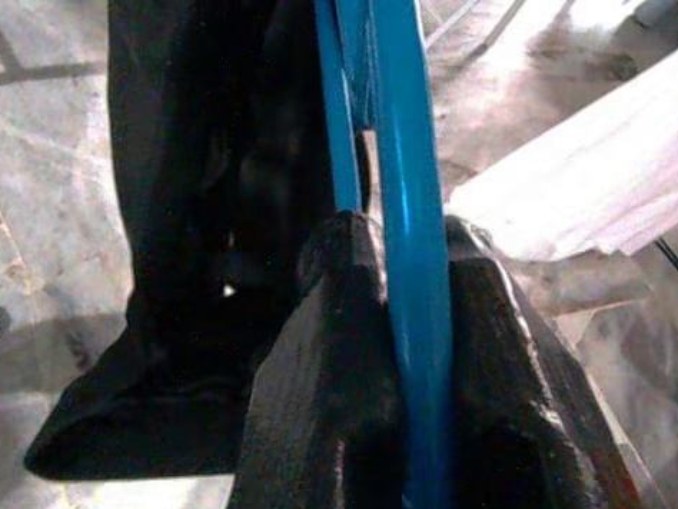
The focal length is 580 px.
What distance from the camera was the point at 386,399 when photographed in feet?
0.190

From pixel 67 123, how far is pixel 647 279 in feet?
3.547

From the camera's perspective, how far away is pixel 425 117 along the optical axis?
0.065 metres

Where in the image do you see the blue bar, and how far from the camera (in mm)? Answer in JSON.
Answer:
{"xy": [401, 242], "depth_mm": 63}

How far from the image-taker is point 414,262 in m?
0.062

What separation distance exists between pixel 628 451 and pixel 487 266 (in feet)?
3.461

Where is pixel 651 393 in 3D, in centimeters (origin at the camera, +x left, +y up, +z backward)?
(-56.4, -25.1, -101.8)

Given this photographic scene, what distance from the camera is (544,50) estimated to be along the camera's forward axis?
4.169 ft

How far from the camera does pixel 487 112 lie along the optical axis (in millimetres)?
1133

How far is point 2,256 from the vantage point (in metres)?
0.737

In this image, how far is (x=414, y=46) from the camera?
0.067 meters

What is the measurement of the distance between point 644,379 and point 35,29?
1174mm

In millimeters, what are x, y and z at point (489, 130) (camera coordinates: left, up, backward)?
(-304, 247, -1119)

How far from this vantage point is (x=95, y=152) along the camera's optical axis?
0.833 metres

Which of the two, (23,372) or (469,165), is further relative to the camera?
(469,165)

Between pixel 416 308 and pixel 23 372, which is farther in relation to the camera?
pixel 23 372

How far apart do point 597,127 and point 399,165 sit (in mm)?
765

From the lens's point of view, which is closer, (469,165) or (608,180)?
(608,180)
